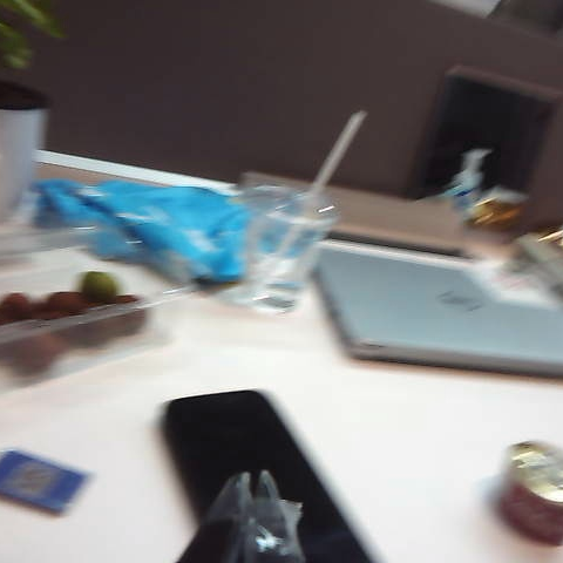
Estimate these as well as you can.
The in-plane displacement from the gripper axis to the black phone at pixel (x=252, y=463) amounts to 0.023 metres left and 0.169 metres down.
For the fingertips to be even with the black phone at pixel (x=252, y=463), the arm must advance 0.161 metres.
